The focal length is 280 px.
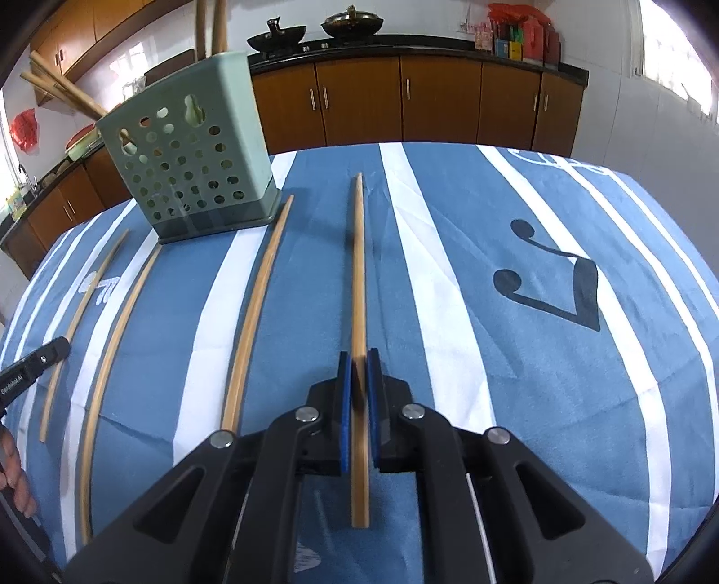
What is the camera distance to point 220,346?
14.2cm

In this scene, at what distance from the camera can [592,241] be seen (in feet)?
0.58

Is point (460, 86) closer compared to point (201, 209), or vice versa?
point (201, 209)

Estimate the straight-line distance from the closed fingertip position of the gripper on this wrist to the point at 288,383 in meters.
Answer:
0.04

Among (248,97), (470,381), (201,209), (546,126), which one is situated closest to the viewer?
(470,381)

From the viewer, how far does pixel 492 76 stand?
3.017 ft

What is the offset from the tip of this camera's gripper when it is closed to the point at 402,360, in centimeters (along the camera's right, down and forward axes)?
(2.0, -0.4, 0.1)

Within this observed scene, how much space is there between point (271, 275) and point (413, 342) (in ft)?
0.33

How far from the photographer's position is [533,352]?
0.12m

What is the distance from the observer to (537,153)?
30.3cm

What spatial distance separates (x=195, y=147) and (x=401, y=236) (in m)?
0.17

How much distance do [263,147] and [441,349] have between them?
0.652ft

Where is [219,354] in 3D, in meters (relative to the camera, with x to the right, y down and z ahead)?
(-0.078, 0.035, 0.138)

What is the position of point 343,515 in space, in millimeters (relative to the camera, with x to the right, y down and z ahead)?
(-6, 91, 85)

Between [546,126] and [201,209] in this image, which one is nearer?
[201,209]

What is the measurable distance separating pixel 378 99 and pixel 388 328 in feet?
4.20

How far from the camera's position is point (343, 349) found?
0.448 ft

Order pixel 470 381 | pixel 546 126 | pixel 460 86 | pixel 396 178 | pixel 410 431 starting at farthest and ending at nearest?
pixel 546 126, pixel 460 86, pixel 396 178, pixel 470 381, pixel 410 431

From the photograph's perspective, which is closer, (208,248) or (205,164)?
(205,164)

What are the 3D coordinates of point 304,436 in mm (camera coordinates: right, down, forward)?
(-15, 41, 70)

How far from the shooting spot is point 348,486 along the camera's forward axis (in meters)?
0.09

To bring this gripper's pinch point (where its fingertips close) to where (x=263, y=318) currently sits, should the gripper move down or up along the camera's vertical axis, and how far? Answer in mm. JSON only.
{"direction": "up", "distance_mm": 22}

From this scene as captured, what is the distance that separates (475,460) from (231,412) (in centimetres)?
10.8

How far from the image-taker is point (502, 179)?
0.802ft

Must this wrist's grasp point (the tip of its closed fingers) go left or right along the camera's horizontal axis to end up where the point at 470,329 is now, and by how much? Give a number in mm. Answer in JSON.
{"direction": "right", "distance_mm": 58}

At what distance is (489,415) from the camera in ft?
0.35

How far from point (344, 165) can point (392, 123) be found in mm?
1118
